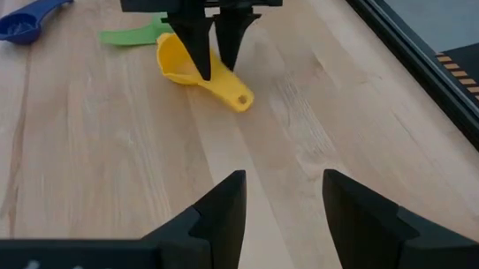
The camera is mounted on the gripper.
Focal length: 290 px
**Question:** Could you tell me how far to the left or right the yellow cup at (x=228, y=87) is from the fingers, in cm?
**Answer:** 4.3 cm left to line up with the yellow cup at (x=228, y=87).

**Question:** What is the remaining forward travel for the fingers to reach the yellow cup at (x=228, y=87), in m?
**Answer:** 0.232 m or so.

